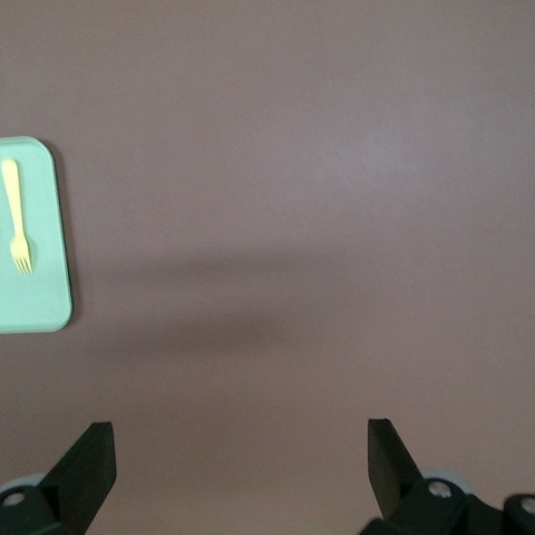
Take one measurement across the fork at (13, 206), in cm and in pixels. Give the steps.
Actual span ≈ 15.6 cm
Endpoints: (7, 160), (23, 273)
Span in the image = √((23 - 7)² + (273 - 160)²) = 114 px
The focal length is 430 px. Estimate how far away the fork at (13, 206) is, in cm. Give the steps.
Distance = focal length × actual span / span in the image = 430 × 15.6 / 114 = 58.8 cm
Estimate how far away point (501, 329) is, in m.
0.57
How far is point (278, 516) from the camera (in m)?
0.64
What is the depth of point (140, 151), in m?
0.57
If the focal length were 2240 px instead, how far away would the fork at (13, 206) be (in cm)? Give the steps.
Distance = focal length × actual span / span in the image = 2240 × 15.6 / 114 = 306.5 cm
